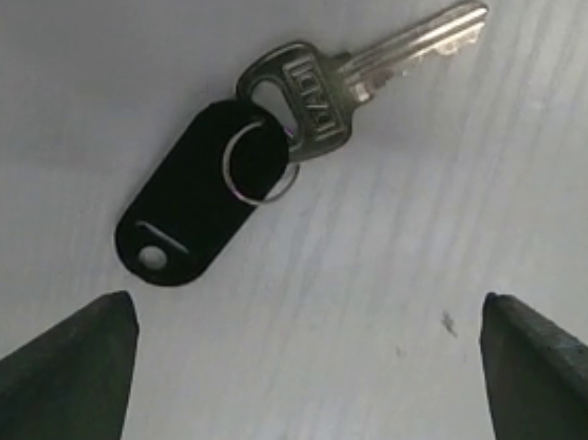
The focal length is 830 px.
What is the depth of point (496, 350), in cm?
13.9
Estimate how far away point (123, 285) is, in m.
0.187
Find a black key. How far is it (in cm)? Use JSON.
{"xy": [186, 213], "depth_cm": 17.9}
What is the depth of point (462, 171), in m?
0.180
